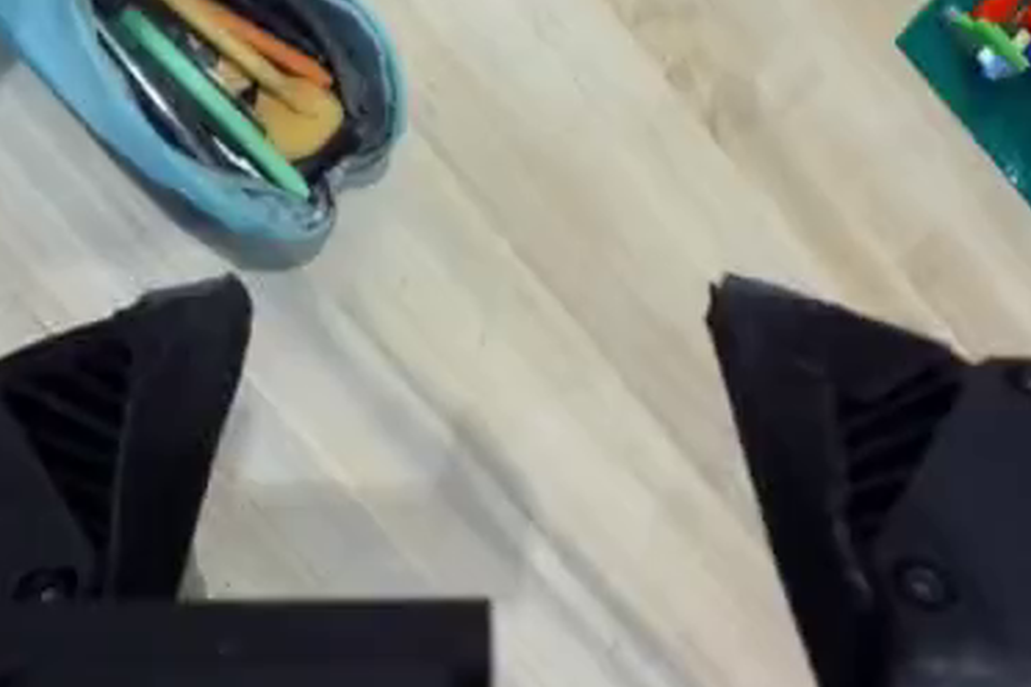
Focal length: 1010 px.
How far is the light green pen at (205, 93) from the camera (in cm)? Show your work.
Real size ≈ 11.4 cm
Edge pixels: (124, 10), (306, 197)
Apparent size = √((306 - 124)² + (197 - 10)²) = 261 px
Distance = focal length × real size / apparent size = 1010 × 11.4 / 261 = 44.1 cm
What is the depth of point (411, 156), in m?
0.525
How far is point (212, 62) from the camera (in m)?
0.476
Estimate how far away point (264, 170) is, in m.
0.462
